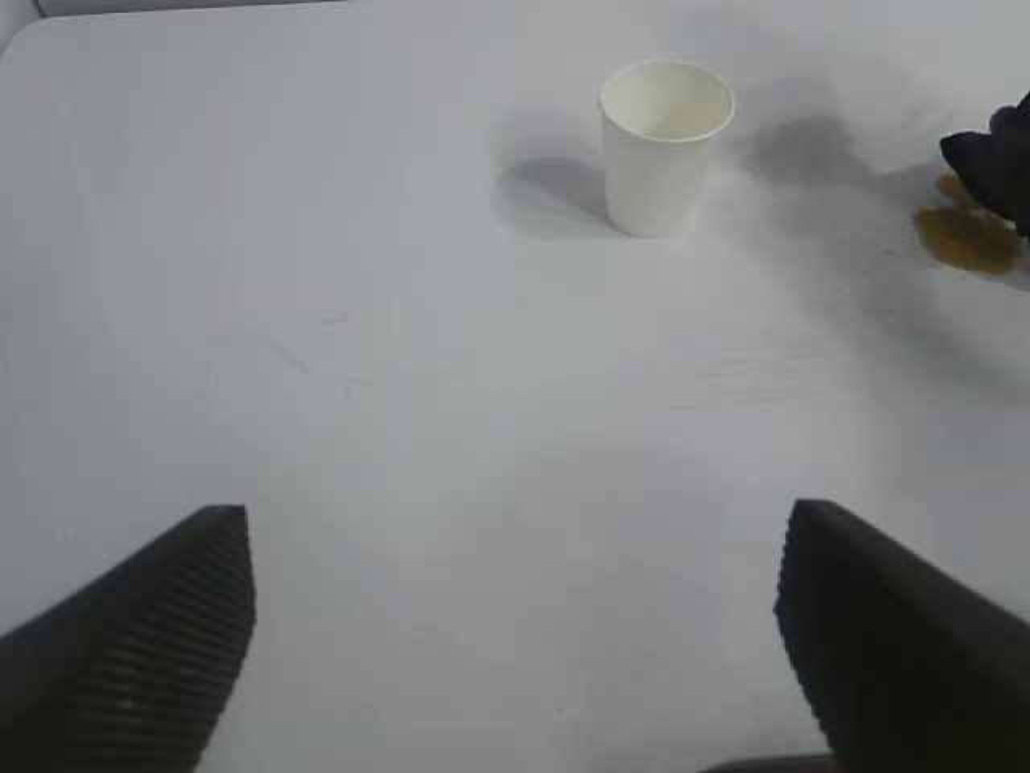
If something is placed just left of the stain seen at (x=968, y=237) in the picture, is it on the side of the stain that faces the cup? Answer: yes
If this photo were turned upside down, would the cup show up to the right or left of the stain? Answer: right
